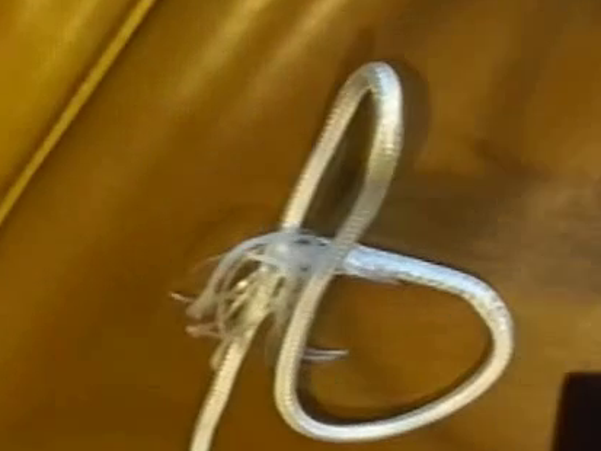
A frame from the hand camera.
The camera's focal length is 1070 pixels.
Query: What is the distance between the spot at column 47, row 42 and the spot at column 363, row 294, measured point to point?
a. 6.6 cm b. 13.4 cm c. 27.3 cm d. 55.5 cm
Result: b
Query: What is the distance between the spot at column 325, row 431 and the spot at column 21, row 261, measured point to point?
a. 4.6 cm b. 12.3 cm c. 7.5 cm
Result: b
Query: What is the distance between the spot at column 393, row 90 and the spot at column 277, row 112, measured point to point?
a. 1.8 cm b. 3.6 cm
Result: b
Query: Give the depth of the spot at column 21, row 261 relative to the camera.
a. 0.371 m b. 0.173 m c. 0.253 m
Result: a
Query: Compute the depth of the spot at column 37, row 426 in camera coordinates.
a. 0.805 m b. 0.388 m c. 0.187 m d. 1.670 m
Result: b
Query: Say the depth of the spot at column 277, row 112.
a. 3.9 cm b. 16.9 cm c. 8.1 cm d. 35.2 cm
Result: d
